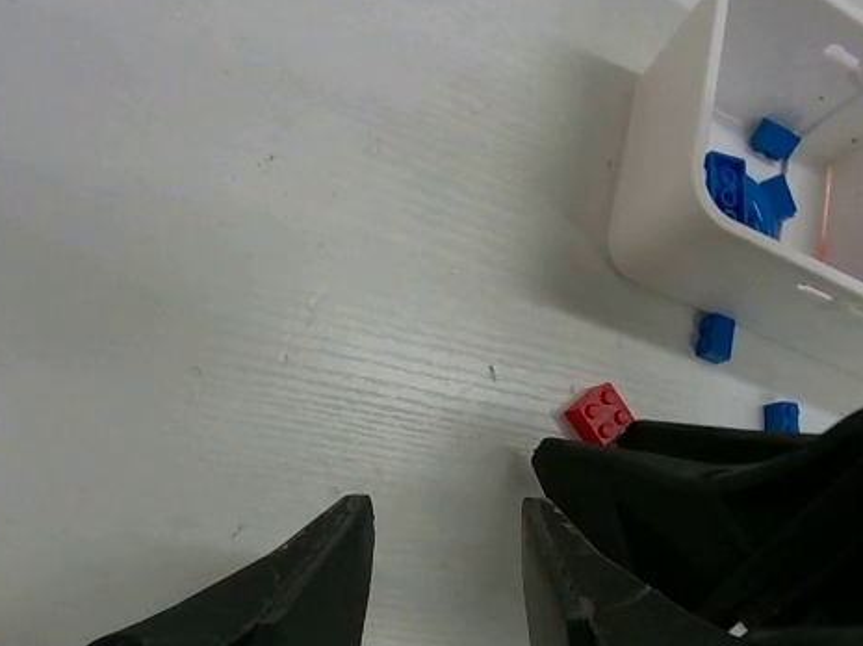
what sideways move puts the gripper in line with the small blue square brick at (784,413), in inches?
Right 4.6 inches

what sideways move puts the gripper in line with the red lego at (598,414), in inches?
Right 1.7 inches

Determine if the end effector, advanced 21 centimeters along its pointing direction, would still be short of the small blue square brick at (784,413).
No

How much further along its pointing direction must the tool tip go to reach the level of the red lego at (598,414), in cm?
Roughly 7.3 centimeters

